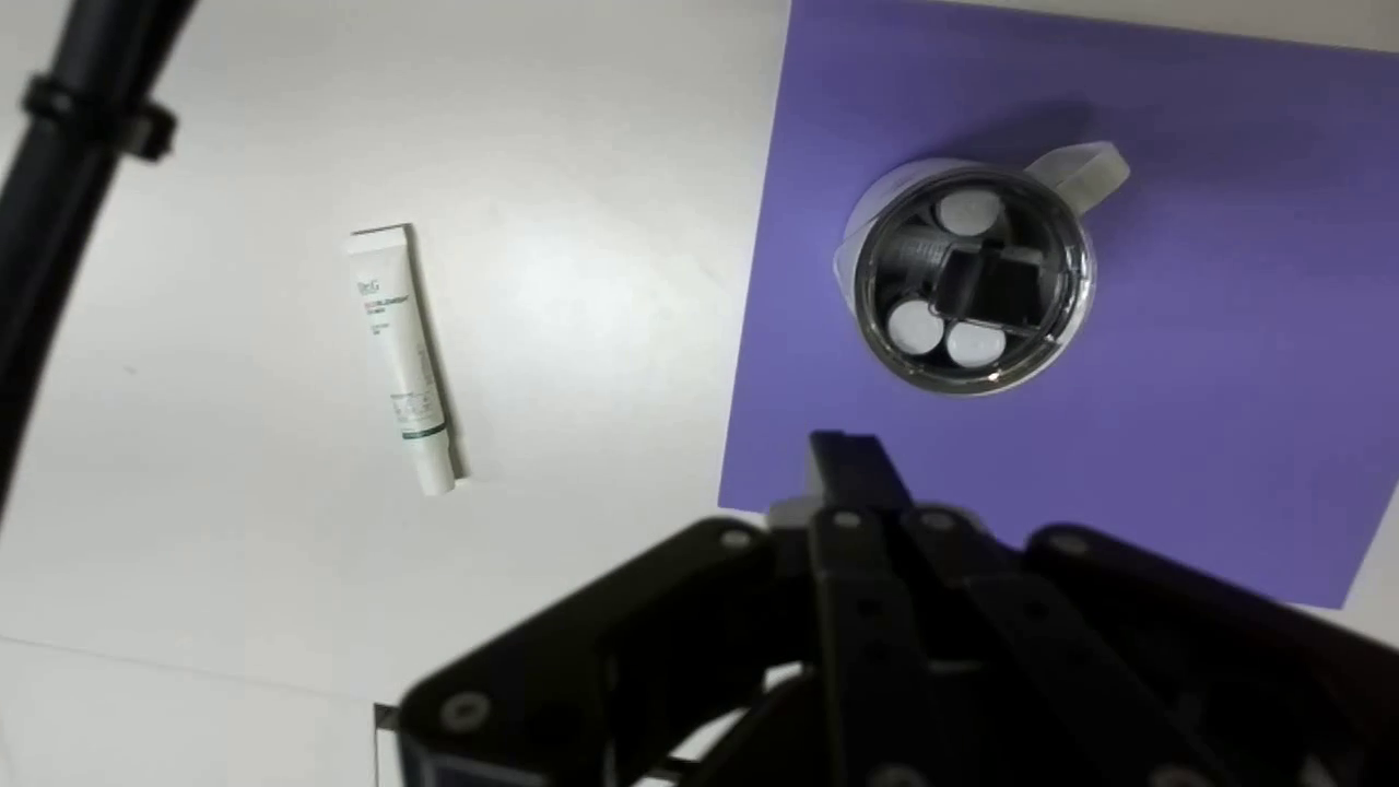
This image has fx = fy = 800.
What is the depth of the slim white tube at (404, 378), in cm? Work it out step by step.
Real size ≈ 14.2 cm
Edge pixels: (374, 231), (429, 494)
Size in pixels = sqrt((429 - 374)^2 + (494 - 231)^2) = 269 px
Distance = focal length * real size / size in pixels = 800 * 14.2 / 269 = 42.2 cm
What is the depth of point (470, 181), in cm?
40.3
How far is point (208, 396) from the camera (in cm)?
46.1
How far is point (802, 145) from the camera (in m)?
0.378
